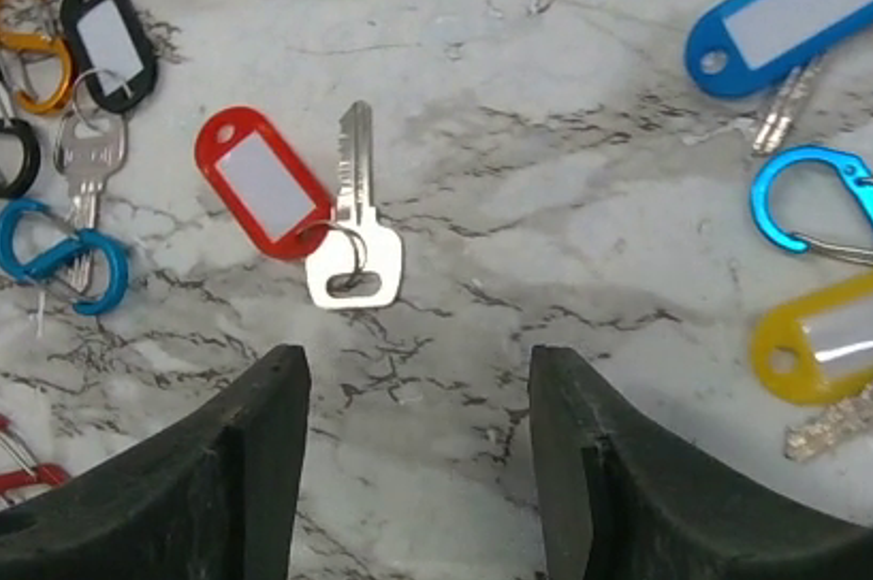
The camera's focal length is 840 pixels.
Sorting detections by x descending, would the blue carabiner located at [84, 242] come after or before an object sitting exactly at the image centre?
after
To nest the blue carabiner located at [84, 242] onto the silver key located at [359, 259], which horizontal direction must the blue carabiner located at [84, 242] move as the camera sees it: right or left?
right
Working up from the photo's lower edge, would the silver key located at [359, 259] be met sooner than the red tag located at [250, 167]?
yes
